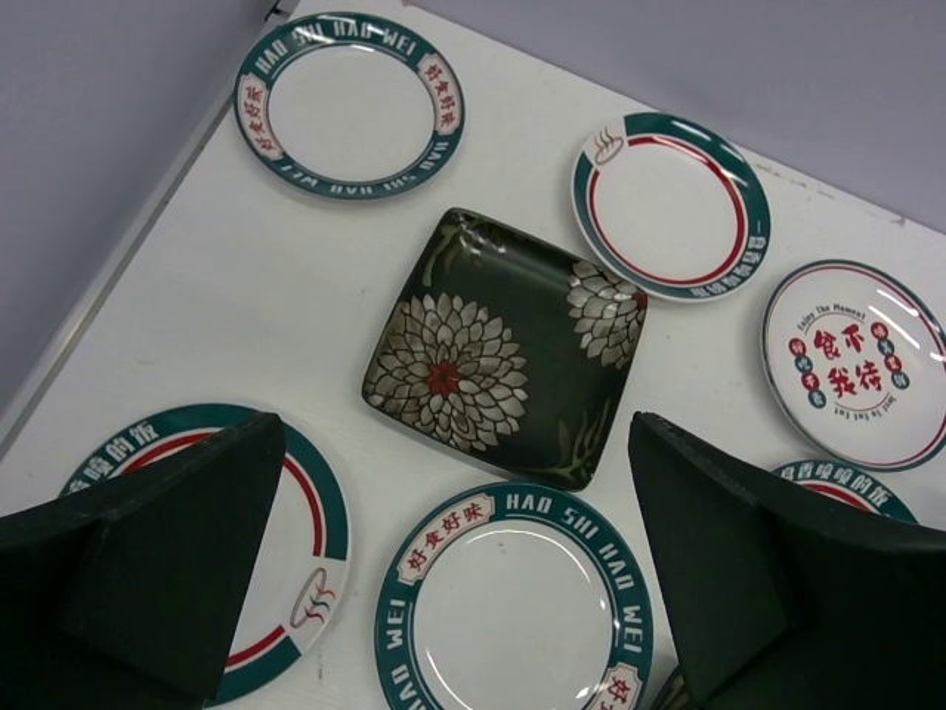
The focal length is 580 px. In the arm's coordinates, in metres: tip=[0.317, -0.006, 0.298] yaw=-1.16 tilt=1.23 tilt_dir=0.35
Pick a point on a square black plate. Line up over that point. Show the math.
Square black plate: pixel (504, 354)
Where the gripper would land: (399, 517)
Error right in the image: about 0.079 m
Error up in the image: about 0.129 m
Image right, in the arm's axes = (cos(yaw), sin(yaw)) = (cos(-1.16), sin(-1.16)) = (0.399, -0.917)
Image up, in the arm's axes = (-sin(yaw), cos(yaw)) = (0.917, 0.399)
Move = error right * image right + error up * image up = 0.079 * (0.399, -0.917) + 0.129 * (0.917, 0.399) = (0.150, -0.021) m
Target = tip + move = (0.317, -0.006) + (0.150, -0.021) = (0.467, -0.027) m
Length of the move = sqrt(0.150^2 + (-0.021)^2) = 0.151 m
Lined up before moving (within 0.02 m)? 0.151 >= 0.02, so no
